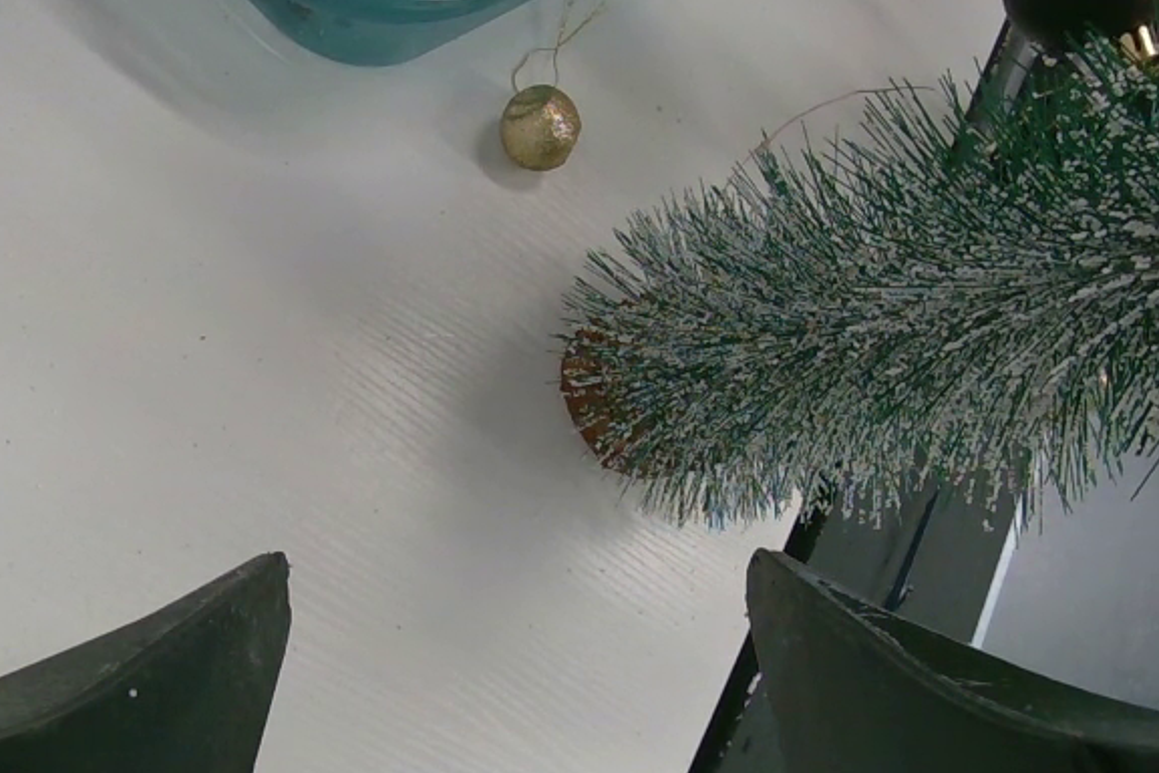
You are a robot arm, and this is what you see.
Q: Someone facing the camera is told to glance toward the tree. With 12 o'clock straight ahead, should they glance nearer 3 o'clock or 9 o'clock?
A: 9 o'clock
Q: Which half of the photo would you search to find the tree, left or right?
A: right
